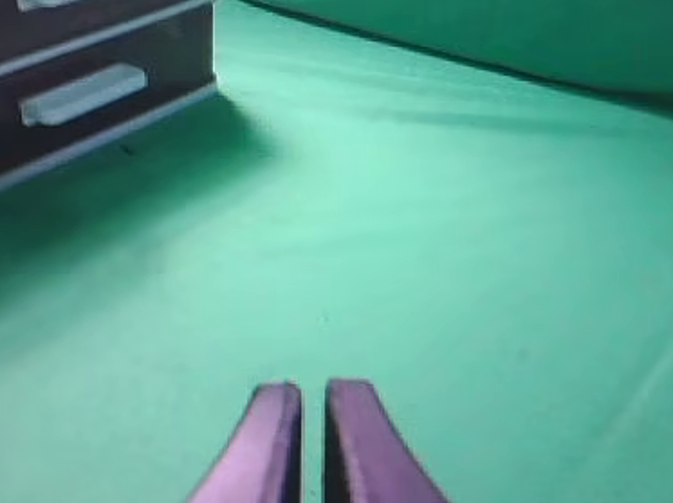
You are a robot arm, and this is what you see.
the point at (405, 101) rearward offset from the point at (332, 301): 257 millimetres
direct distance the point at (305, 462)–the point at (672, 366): 504 millimetres
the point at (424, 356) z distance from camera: 548 millimetres
